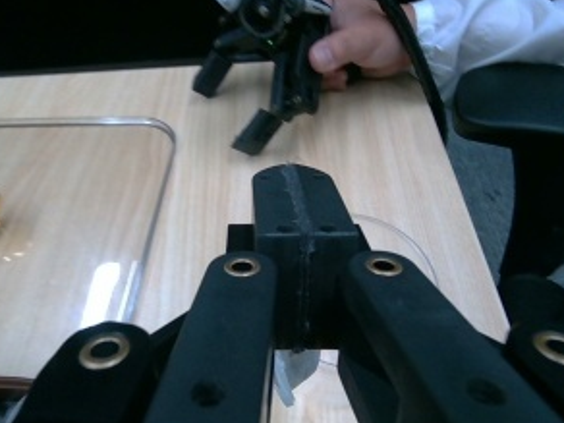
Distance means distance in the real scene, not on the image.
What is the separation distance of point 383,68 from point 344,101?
0.143 ft

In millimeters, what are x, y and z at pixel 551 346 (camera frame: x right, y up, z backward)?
(40, -20, -63)

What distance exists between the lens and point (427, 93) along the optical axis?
38.2 cm

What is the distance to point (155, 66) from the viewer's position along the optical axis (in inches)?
18.05

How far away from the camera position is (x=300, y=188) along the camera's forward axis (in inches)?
4.52

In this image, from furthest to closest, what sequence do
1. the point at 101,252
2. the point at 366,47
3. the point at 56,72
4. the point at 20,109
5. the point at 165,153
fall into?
1. the point at 56,72
2. the point at 20,109
3. the point at 165,153
4. the point at 366,47
5. the point at 101,252

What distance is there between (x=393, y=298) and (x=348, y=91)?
1.183ft

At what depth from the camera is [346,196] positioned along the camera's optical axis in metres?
0.32

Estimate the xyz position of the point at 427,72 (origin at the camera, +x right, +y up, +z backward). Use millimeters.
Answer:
(126, 120, -369)

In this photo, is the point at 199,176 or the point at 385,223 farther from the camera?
the point at 199,176

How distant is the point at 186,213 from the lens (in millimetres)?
317

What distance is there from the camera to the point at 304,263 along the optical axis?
0.09 m

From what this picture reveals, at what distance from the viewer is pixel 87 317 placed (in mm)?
265

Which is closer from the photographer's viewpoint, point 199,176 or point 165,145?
point 199,176

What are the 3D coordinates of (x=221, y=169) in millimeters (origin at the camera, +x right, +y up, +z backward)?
(-51, 35, -345)

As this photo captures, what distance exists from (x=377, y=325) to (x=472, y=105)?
317 millimetres

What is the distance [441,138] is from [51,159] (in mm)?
350

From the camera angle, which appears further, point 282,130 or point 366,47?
point 282,130

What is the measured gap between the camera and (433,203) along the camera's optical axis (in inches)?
12.49

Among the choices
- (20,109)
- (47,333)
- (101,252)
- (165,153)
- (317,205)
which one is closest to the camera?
(317,205)

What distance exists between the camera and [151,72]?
1.430 feet

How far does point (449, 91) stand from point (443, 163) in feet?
0.28

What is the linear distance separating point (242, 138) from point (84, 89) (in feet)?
0.67
